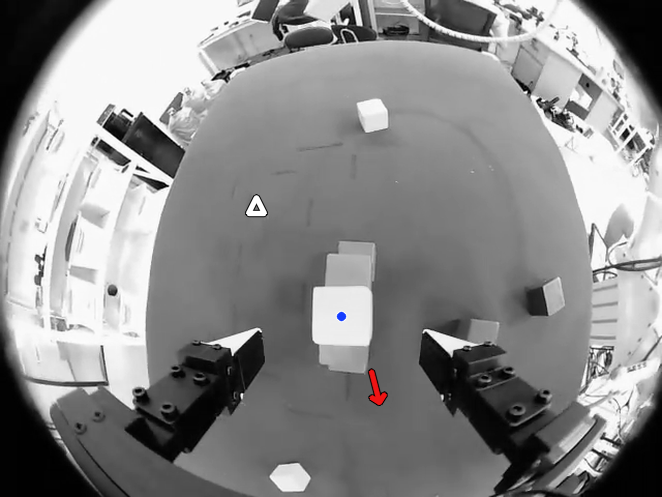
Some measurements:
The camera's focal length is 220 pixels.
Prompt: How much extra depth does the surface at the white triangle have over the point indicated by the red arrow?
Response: 7.9 cm.

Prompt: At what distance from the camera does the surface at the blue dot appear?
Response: 12.1 cm.

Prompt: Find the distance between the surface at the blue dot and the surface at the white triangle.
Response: 18.8 cm.

